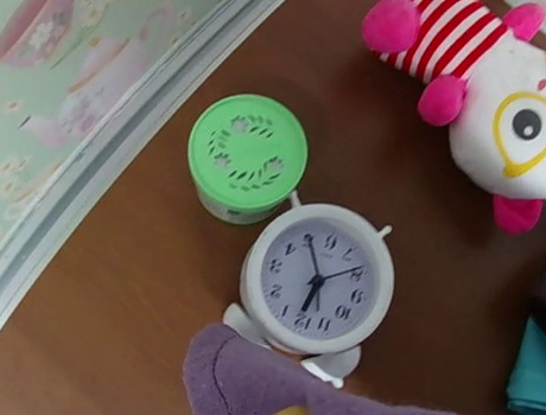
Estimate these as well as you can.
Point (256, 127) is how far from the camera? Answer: From where the picture was taken, point (256, 127) is about 286 millimetres away.
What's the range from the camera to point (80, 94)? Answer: In this image, the depth of point (80, 94) is roughly 318 millimetres.
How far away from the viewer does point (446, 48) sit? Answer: Point (446, 48) is at a depth of 310 millimetres.
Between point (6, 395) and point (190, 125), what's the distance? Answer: The 3D distance between point (6, 395) and point (190, 125) comes to 224 millimetres.
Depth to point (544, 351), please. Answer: Point (544, 351) has a depth from the camera of 303 millimetres.
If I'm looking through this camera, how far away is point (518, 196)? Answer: From the lens, point (518, 196) is about 303 millimetres away.
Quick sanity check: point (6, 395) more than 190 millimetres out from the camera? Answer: Yep
